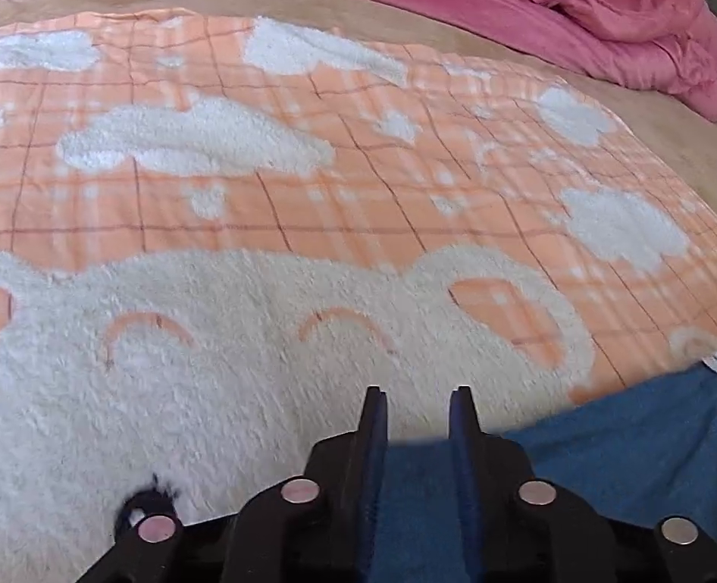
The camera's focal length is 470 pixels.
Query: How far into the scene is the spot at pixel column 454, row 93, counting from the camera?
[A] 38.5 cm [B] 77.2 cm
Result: [A] 38.5 cm
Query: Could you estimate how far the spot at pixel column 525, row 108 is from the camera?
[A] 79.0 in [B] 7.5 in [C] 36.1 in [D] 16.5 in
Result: [D] 16.5 in
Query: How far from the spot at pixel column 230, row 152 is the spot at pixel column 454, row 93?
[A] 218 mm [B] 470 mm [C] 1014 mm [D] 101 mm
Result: [A] 218 mm
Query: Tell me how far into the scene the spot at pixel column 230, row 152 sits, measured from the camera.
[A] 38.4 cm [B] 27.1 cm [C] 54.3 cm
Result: [B] 27.1 cm
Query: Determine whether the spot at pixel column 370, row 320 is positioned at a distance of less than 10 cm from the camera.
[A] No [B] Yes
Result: [A] No
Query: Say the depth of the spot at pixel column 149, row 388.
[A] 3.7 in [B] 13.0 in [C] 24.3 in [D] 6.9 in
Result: [D] 6.9 in
